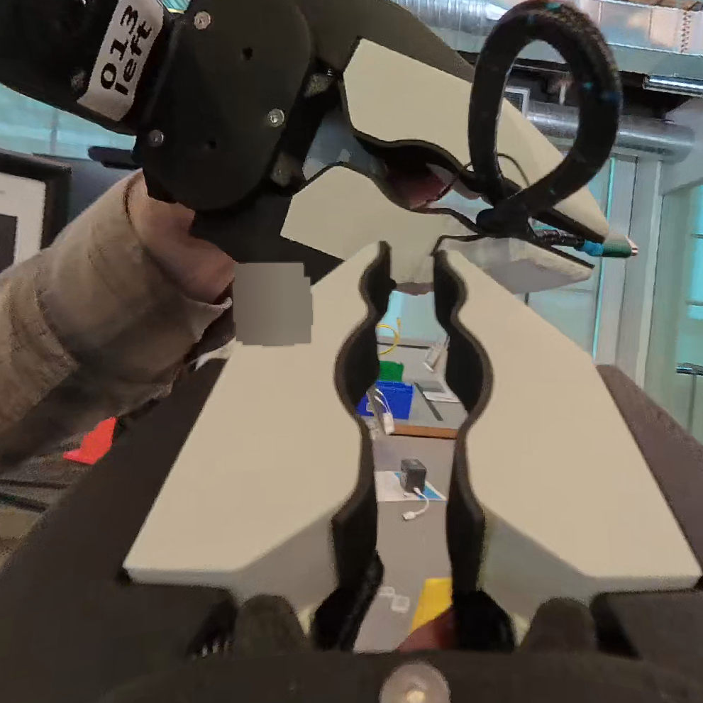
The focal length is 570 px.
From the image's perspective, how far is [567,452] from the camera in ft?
0.253

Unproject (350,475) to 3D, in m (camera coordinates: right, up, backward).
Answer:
(0.001, -0.016, -0.077)

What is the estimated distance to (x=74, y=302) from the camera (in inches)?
11.40

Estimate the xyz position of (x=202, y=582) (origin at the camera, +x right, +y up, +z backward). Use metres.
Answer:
(-0.016, -0.025, -0.067)

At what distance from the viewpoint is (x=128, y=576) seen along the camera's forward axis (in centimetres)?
6.9

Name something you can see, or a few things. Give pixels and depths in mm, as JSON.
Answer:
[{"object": "small black box", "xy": [411, 471], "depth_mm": 1333}]

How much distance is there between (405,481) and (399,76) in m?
1.241

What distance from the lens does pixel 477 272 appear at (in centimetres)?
11.6

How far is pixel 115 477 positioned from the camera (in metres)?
0.080

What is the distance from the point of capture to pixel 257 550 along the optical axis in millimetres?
69

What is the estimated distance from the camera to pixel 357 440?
8.2cm

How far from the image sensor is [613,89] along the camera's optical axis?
0.082 m
